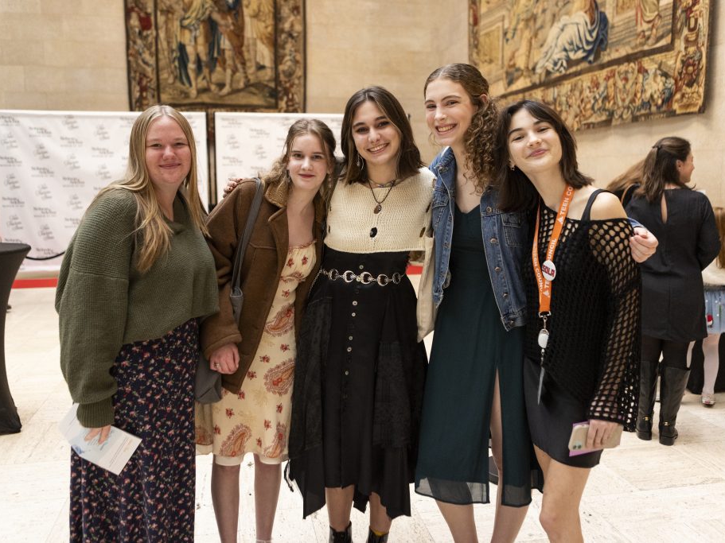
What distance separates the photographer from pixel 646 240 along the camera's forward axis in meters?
2.04

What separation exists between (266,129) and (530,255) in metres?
10.2

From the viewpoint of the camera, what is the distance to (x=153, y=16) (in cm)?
1200

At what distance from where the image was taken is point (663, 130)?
7105mm

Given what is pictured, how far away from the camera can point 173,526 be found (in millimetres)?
2372

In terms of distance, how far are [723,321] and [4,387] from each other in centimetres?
602

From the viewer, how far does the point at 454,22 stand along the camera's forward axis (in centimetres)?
1283

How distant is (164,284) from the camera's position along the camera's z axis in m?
2.18

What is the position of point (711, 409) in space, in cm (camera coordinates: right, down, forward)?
(314, 124, 538)

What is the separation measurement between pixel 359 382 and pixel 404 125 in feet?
3.84

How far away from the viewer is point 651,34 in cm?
700

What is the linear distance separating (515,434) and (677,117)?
5.82 meters

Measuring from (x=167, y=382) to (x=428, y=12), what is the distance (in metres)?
13.1

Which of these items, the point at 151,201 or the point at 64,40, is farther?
the point at 64,40

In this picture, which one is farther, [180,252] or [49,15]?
[49,15]

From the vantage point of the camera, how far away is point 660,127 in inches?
281

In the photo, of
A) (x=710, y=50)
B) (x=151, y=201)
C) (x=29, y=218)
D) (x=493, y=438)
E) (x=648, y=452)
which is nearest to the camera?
(x=151, y=201)

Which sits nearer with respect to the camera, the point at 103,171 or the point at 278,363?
the point at 278,363

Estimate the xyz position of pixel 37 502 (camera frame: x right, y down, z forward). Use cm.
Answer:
(-204, 145, 368)

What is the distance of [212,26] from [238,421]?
37.7 feet

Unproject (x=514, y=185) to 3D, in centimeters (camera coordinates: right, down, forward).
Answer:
(61, -34, 237)

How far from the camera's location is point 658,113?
23.0 ft

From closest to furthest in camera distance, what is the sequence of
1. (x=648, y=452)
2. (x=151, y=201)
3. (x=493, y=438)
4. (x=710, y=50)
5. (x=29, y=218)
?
(x=151, y=201) < (x=493, y=438) < (x=648, y=452) < (x=710, y=50) < (x=29, y=218)
